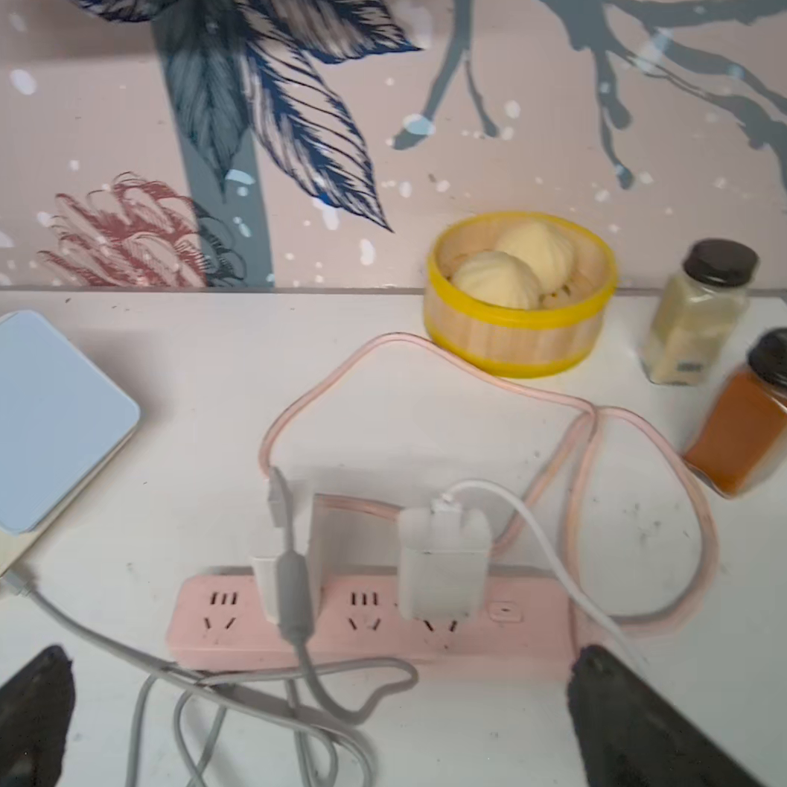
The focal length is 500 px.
how far is the pink power strip at (374, 629) in front of gripper along the direction its pointing
[inches] Answer: 5
how much further forward from the fingertips to the adapter at (268, 587)
[inches] Answer: 5
